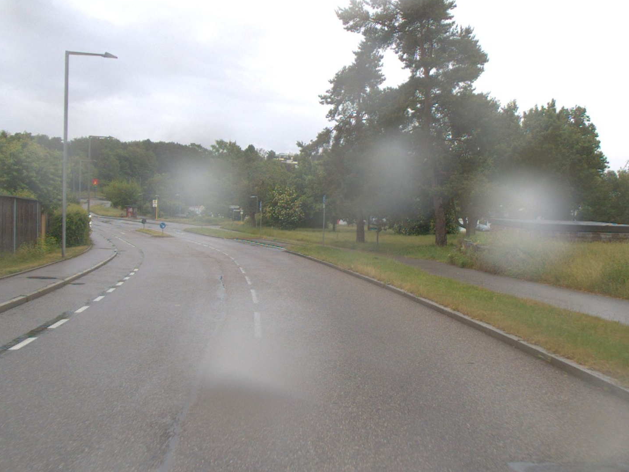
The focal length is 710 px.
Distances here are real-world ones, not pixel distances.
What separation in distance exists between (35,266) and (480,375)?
1974 centimetres

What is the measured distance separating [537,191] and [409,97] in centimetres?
1379

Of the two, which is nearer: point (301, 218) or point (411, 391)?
point (411, 391)

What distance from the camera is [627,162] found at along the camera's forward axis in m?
44.7

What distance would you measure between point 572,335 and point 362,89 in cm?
4609

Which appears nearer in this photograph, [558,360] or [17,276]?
[558,360]

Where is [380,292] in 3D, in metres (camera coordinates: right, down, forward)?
(1.53, 1.25, 16.58)

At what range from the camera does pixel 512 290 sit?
16.0m

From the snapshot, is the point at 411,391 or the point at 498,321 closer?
the point at 411,391

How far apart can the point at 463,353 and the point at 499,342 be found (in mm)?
1093

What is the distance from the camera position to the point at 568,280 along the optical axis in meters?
18.1

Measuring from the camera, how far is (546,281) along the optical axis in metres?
18.7

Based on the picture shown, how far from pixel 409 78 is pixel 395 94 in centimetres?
503

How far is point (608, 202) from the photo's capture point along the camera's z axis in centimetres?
4277

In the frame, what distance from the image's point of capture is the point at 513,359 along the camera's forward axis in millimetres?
8383

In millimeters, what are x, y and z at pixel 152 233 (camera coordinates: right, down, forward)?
(-17261, -249, 76013)

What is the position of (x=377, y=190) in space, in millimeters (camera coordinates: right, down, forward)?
(3286, -2252, 37126)

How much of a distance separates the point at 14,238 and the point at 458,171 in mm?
23273

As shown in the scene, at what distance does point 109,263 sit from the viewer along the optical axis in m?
30.0

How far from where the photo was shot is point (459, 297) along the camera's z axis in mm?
13227

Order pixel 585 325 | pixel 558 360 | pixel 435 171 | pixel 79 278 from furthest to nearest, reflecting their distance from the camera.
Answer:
pixel 435 171 → pixel 79 278 → pixel 585 325 → pixel 558 360

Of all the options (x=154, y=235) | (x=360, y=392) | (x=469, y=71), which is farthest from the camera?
(x=154, y=235)

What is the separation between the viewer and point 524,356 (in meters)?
8.47
